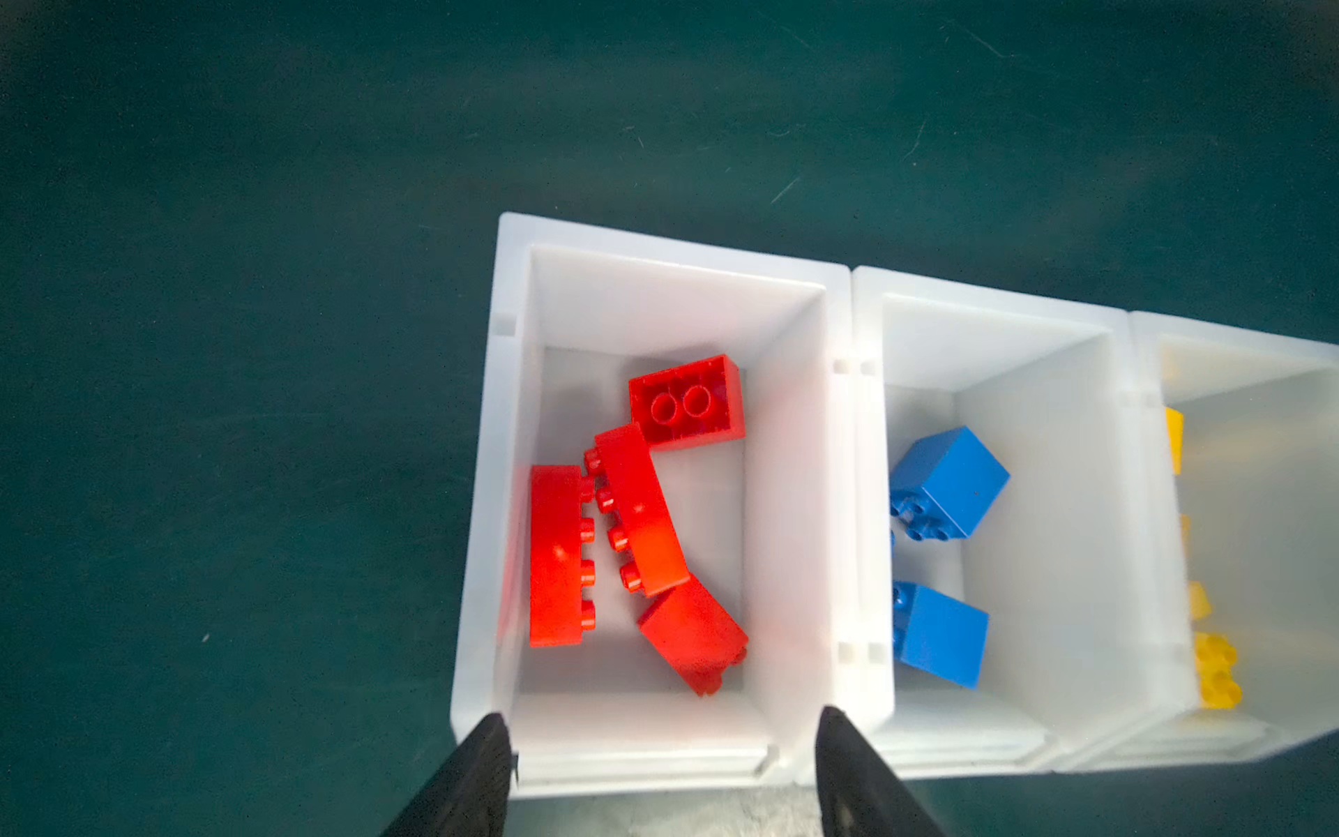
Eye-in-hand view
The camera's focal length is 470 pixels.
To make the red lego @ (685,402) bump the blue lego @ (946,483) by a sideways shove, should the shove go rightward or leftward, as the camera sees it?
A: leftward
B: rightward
B
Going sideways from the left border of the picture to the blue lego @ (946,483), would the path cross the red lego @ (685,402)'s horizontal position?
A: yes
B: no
A
